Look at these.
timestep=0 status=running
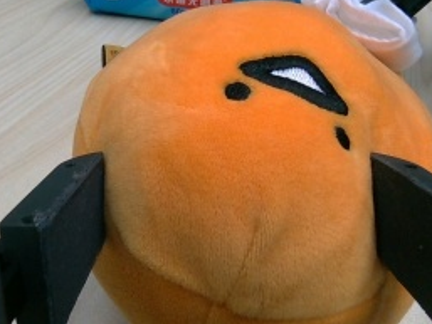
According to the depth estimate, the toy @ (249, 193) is 74 mm from the camera.
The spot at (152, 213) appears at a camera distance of 77 mm.
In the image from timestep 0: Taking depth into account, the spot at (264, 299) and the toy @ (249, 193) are 21 mm apart.
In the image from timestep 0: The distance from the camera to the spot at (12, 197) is 171 mm.
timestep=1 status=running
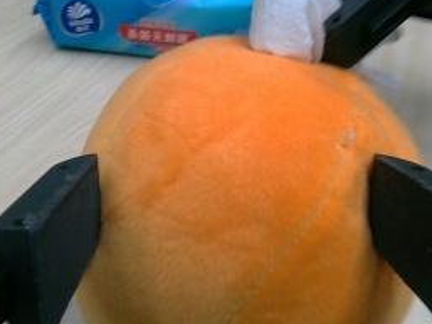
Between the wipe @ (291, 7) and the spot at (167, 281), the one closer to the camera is the spot at (167, 281).
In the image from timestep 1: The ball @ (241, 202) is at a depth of 78 mm.
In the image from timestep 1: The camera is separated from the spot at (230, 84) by 107 mm.
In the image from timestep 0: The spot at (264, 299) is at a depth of 73 mm.
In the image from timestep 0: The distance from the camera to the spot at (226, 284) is 73 mm.
